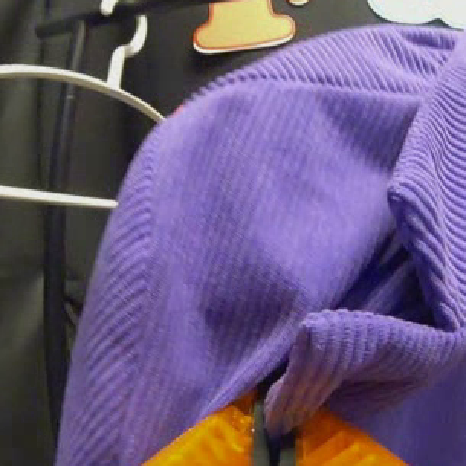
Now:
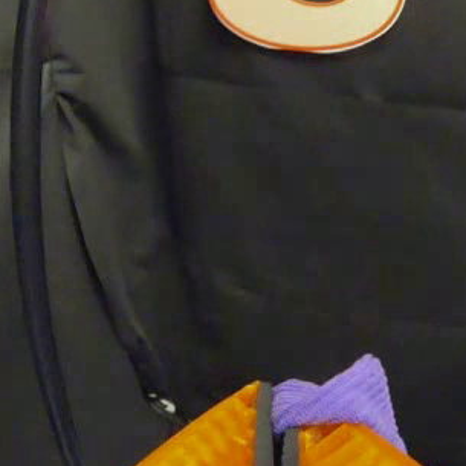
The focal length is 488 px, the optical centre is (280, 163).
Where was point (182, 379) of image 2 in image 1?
out of view
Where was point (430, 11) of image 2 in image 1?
hidden
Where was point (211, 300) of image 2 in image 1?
hidden
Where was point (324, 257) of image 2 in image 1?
hidden
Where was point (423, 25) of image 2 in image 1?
hidden
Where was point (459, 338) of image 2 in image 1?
out of view
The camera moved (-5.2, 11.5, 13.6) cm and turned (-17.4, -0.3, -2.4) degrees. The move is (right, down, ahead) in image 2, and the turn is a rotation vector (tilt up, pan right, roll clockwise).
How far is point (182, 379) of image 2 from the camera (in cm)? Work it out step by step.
In image 1: out of view, so can't triangulate
Depth ≈ 85.3 cm
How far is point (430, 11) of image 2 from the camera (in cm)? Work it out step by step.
In image 1: hidden, so can't triangulate
Depth ≈ 58.9 cm
